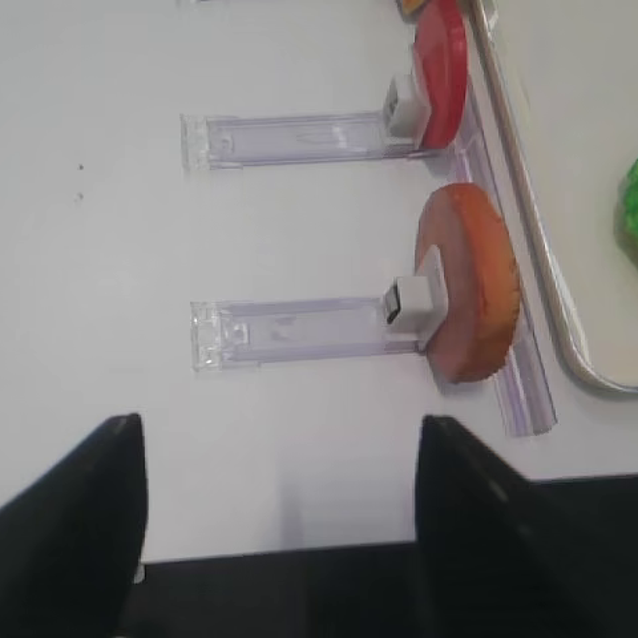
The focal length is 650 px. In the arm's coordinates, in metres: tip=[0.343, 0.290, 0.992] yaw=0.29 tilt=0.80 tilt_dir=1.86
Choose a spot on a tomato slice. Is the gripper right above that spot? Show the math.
Tomato slice: pixel (441, 73)
Spot straight below the gripper: (277, 532)
Offset right in the picture ≈ 0.091 m
Offset up in the picture ≈ 0.228 m
Picture right, in the arm's axes = (cos(yaw), sin(yaw)) = (cos(0.29), sin(0.29)) = (0.958, 0.286)
Picture up, in the arm's axes = (-sin(yaw), cos(yaw)) = (-0.286, 0.958)
Move = offset right × picture right + offset up × picture up = 0.091 × (0.958, 0.286) + 0.228 × (-0.286, 0.958) = (0.022, 0.244) m
Goal = tip + move = (0.343, 0.290) + (0.022, 0.244) = (0.365, 0.534) m
Length of the move = √(0.022² + 0.244²) = 0.245 m
Lined up (within 0.02 m)? 0.245 ≥ 0.02, so no
